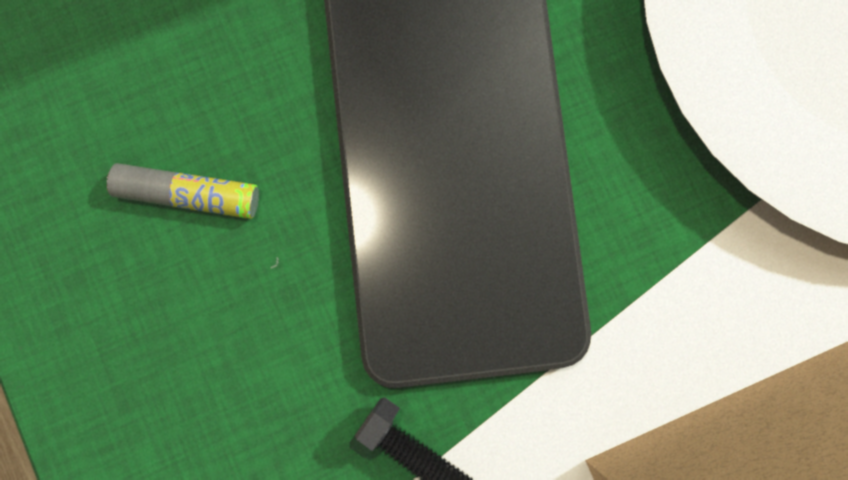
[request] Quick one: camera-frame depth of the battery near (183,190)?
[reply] It's roughly 227 mm from the lens.
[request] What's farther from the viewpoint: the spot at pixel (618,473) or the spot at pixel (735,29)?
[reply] The spot at pixel (735,29) is the more distant one.
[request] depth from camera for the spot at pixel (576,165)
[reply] Looks like 240 mm.
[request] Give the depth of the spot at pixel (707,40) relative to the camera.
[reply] The spot at pixel (707,40) sits about 232 mm away.
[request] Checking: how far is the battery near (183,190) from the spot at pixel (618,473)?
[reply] Approximately 149 mm.
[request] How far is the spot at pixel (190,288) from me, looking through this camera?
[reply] 234 mm from the camera.
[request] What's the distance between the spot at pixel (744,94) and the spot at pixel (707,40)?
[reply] Best guess: 20 mm.
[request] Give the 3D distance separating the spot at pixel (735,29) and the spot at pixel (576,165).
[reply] Close to 66 mm.
